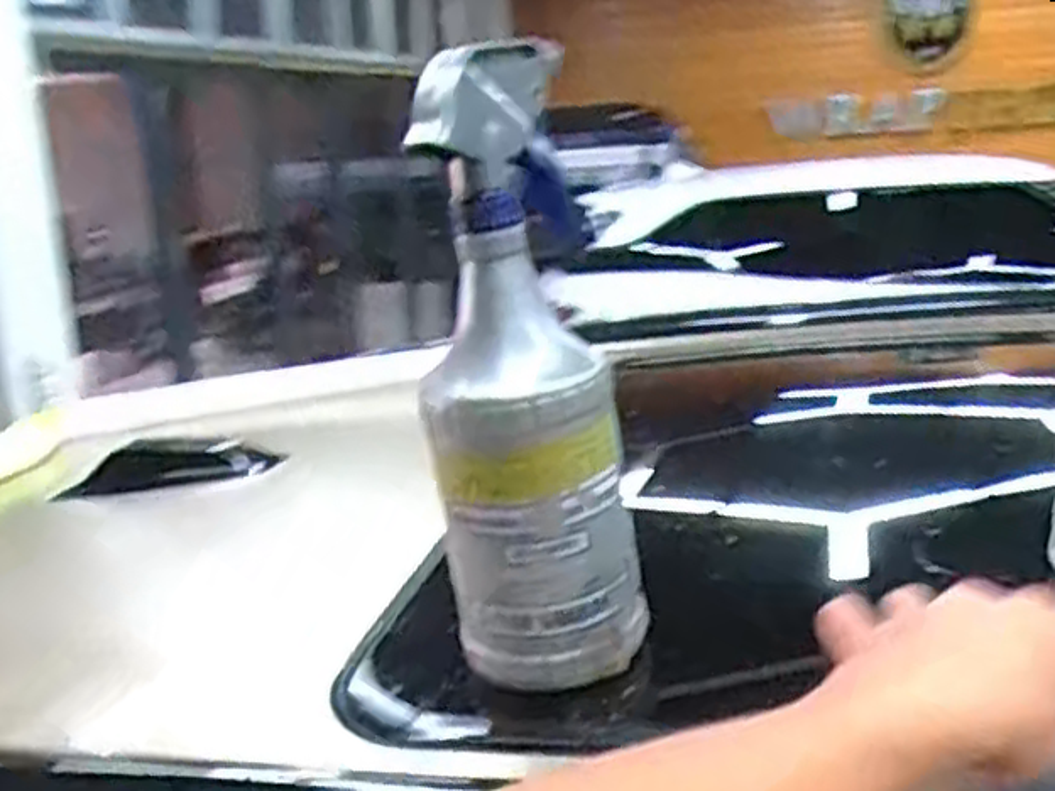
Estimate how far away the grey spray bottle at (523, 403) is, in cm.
50.9
